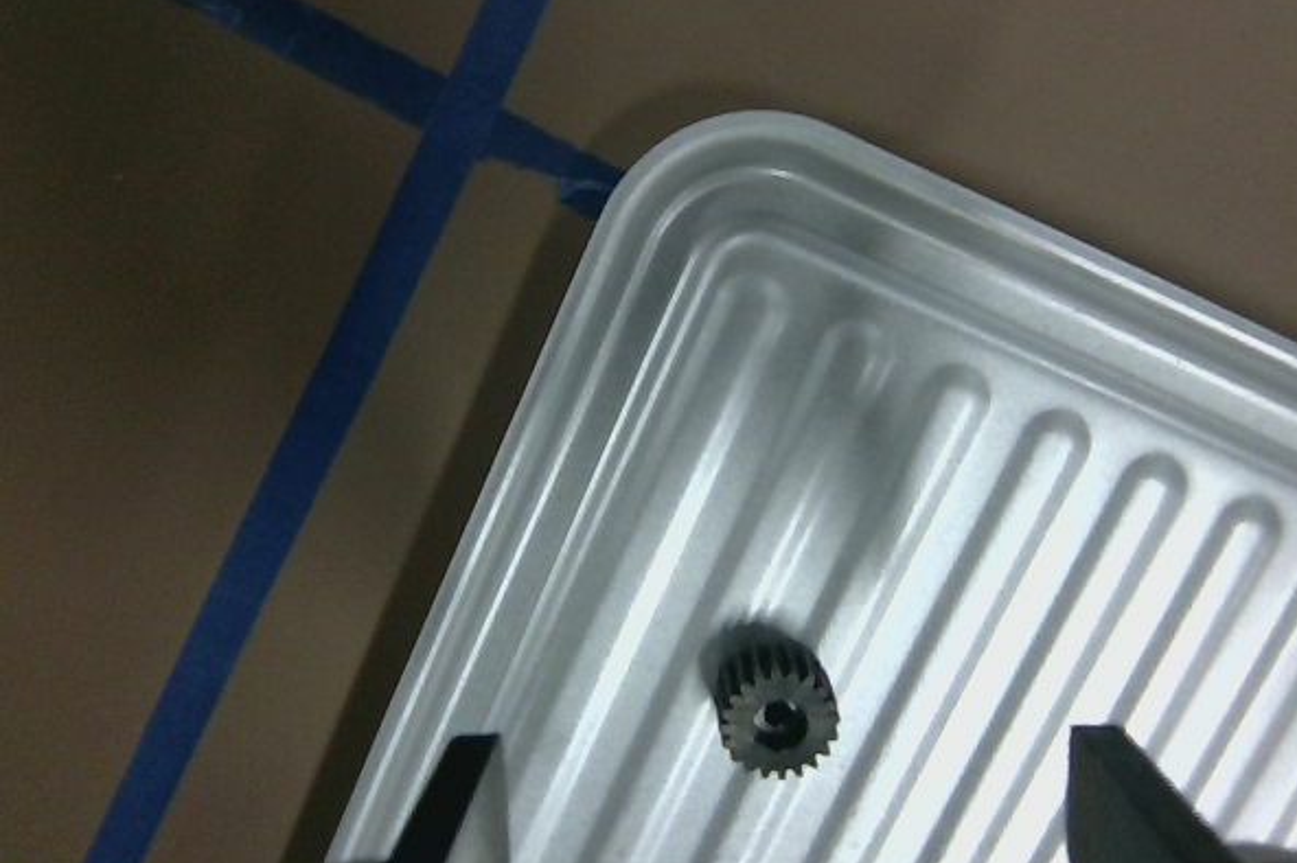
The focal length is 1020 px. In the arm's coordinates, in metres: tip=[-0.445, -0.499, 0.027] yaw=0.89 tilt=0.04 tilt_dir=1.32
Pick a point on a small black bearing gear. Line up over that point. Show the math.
Small black bearing gear: at (776, 702)
Spot straight below the gripper: (770, 714)
Error right in the picture ≈ 0.001 m
Error up in the picture ≈ 0.001 m
Picture right, in the arm's axes = (cos(yaw), sin(yaw)) = (cos(0.89), sin(0.89)) = (0.629, 0.777)
Picture up, in the arm's axes = (-sin(yaw), cos(yaw)) = (-0.777, 0.629)
Move = error right × picture right + error up × picture up = 0.001 × (0.629, 0.777) + 0.001 × (-0.777, 0.629) = (0.000, 0.001) m
New position = tip + move = (-0.445, -0.499) + (0.000, 0.001) = (-0.445, -0.498) m
Length of the move = √(0.000² + 0.001²) = 0.001 m
Lined up already (within 0.02 m)? 0.001 < 0.02, so yes
